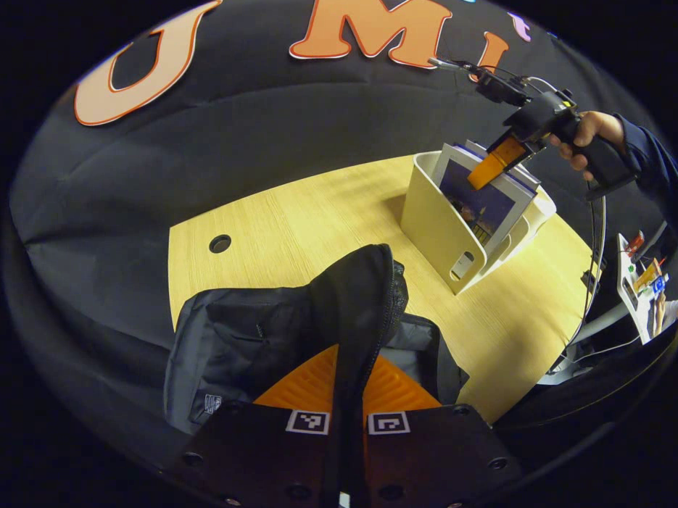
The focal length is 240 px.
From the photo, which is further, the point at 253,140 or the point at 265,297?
the point at 253,140

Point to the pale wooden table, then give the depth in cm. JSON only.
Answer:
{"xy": [290, 225], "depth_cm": 53.7}

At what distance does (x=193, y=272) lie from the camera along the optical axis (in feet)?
1.473

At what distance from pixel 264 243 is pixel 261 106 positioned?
34.5 cm

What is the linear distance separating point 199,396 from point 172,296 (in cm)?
27.7

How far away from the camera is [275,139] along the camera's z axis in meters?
0.464

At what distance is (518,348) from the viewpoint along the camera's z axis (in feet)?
1.164

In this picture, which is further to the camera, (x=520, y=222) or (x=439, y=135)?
(x=439, y=135)

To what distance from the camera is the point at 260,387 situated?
0.836 feet

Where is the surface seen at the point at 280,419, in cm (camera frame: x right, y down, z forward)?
(-2.1, 6.6, 6.1)

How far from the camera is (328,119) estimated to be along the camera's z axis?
47.1 cm

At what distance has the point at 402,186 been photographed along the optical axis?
635 mm

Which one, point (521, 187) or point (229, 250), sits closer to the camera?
point (521, 187)

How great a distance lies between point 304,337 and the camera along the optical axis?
303 mm

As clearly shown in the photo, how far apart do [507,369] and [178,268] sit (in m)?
0.775

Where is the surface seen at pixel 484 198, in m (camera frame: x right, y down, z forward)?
(0.232, -0.103, 0.312)

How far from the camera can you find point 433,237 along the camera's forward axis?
1.443 ft

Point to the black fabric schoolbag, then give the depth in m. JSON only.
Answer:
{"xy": [261, 333], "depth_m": 0.307}

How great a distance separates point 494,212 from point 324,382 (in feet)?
1.182
